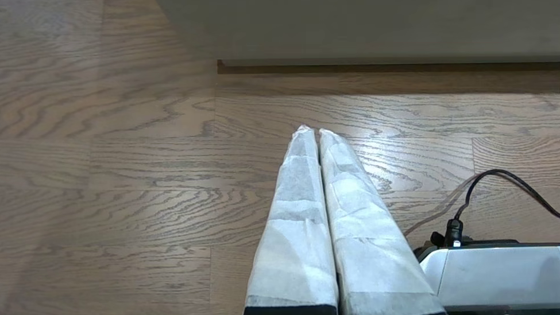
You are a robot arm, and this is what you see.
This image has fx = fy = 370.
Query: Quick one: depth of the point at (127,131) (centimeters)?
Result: About 90.9 centimeters.
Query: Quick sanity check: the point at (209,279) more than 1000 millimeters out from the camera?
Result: No.
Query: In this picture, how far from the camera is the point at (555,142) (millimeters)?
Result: 873 millimeters or so.
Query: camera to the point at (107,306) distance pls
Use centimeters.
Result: It's 84.2 centimeters away.
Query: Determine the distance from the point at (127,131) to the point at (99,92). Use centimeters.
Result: Looks like 12.8 centimeters.
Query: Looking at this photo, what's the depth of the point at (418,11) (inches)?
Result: Roughly 25.2 inches from the viewpoint.
